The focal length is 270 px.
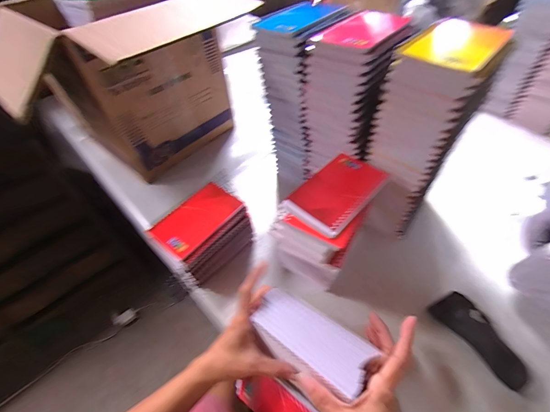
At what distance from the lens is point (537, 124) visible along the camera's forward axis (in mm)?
622

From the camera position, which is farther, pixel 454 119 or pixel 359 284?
pixel 359 284

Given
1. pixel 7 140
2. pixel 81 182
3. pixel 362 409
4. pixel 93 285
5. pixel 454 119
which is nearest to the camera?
pixel 362 409

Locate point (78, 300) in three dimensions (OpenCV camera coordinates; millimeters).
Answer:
(-833, 401, 1162)

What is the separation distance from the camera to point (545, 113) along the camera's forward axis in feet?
1.987

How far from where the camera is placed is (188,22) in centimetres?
53.5

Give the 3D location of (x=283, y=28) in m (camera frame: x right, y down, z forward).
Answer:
(0.012, -0.240, 0.372)

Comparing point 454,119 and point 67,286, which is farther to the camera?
point 67,286

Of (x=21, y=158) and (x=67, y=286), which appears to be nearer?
(x=21, y=158)

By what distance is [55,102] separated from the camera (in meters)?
0.815

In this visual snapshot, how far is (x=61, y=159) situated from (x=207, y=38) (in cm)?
75.6

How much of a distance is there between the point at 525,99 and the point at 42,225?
1.539 m

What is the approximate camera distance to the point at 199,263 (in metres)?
0.402

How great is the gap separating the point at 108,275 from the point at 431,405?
1288 millimetres

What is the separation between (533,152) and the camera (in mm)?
634

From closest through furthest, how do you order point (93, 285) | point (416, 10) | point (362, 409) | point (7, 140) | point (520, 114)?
point (362, 409) → point (520, 114) → point (416, 10) → point (7, 140) → point (93, 285)

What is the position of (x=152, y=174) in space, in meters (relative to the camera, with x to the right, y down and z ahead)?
(-0.261, -0.067, 0.585)

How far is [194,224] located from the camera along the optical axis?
1.320ft

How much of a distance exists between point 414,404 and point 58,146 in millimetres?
1144

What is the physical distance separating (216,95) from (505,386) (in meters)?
0.675

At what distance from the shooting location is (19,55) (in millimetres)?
536

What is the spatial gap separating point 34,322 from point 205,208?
116.1 cm

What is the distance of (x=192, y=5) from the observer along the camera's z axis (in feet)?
1.694
